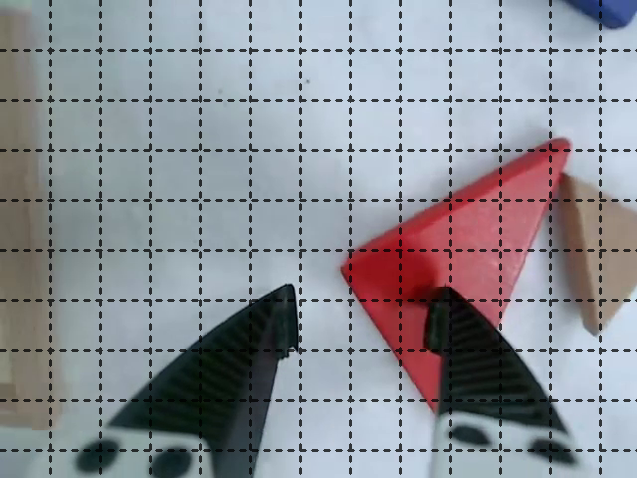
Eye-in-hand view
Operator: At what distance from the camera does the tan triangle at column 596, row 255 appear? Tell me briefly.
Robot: 0.139 metres.
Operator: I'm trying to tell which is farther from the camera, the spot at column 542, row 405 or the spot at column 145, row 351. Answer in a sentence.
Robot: That would be the spot at column 145, row 351.
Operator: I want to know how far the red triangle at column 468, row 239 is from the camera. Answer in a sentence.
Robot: Its depth is about 0.130 metres.
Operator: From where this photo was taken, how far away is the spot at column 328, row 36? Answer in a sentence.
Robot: The depth is 0.123 metres.
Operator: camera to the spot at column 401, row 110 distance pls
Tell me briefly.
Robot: Close to 0.129 metres.
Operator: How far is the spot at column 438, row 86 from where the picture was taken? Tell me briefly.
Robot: Close to 0.126 metres.
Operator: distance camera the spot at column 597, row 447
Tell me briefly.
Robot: 0.169 metres or so.
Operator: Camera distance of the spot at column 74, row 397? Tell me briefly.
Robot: Somewhere near 0.170 metres.
